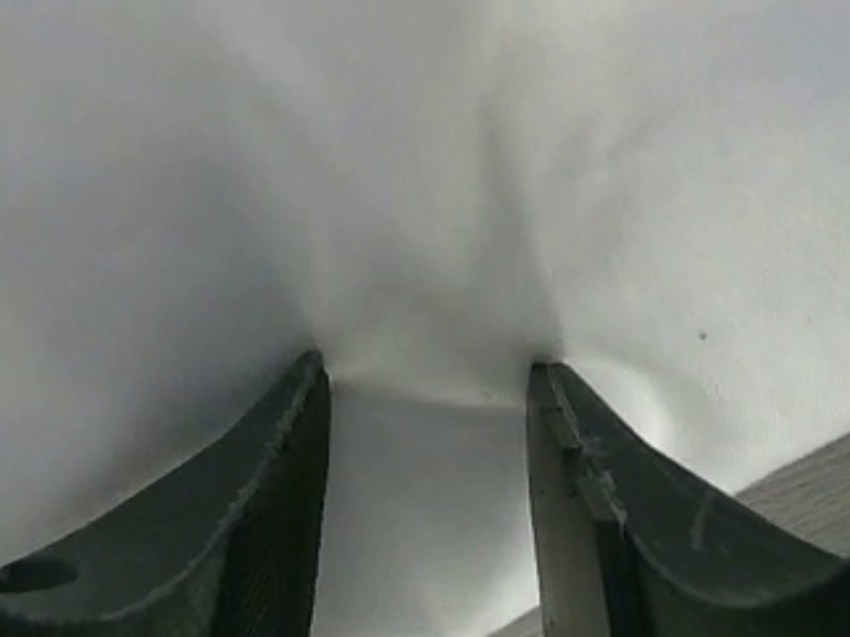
left or right for the white cloth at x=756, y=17
Use a full sentence.

For alignment with the white cloth, the direction of travel is right.

How far is it, along the gripper's heading, from the fingertips to the white cloth? Use a full sentence.

The approach-axis offset between the TCP and the white cloth is 44 mm.

